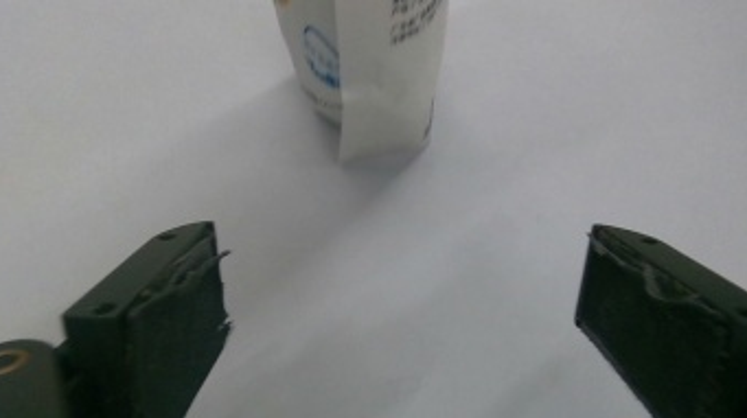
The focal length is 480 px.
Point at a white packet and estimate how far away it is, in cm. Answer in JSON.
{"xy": [364, 44], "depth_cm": 11.6}
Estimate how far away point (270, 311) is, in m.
0.14
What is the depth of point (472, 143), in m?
0.17
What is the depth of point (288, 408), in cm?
12.3
